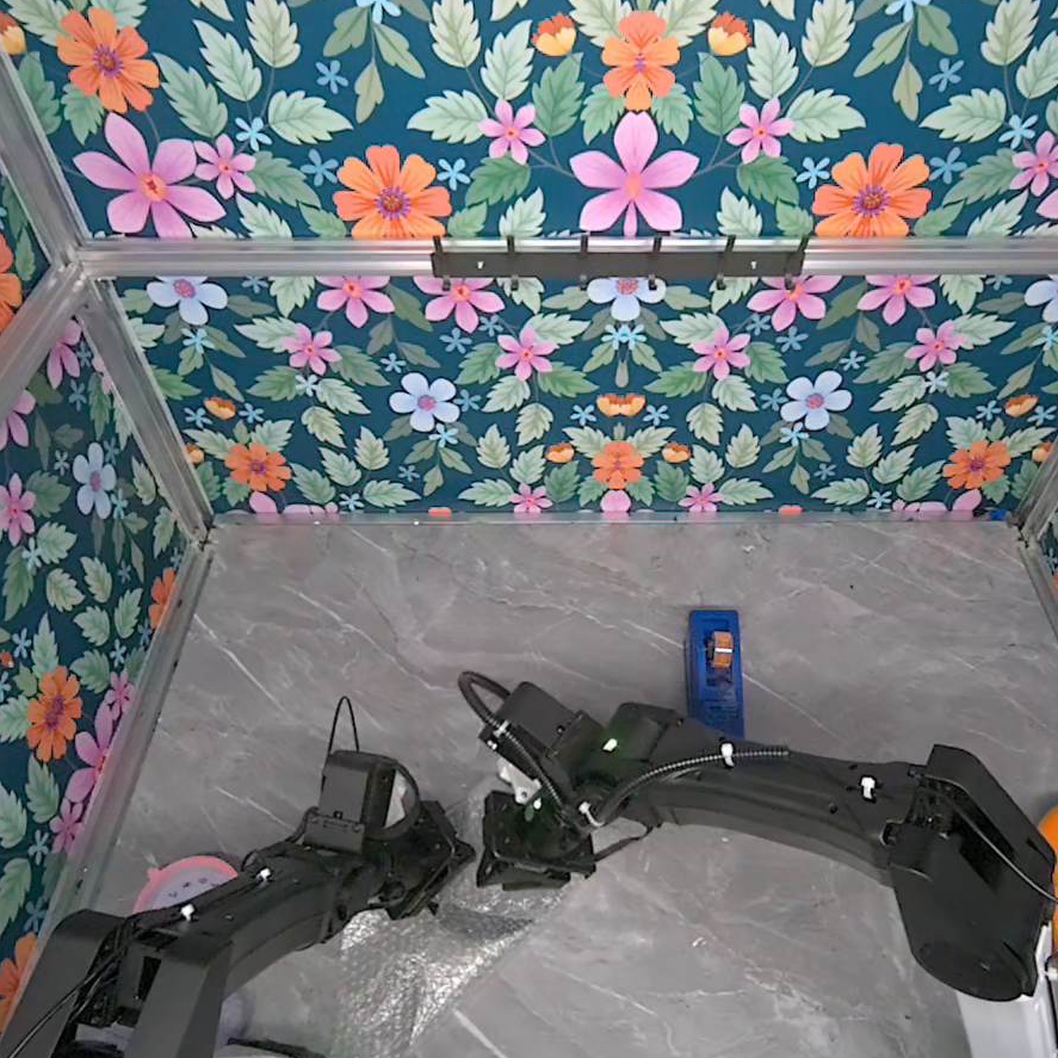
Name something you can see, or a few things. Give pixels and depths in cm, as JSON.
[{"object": "black hook rail", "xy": [585, 263], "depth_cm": 93.6}]
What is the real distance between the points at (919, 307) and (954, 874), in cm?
75.7
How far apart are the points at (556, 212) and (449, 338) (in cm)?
20.1
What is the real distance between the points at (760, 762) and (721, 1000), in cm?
37.4
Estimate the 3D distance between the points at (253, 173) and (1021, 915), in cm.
93.5
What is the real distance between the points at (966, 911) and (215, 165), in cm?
93.1
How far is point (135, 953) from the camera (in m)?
0.482
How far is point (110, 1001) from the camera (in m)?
0.481
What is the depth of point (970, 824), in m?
0.541
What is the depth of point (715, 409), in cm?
113.2
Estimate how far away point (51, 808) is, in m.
0.948
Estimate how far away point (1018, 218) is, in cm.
93.5
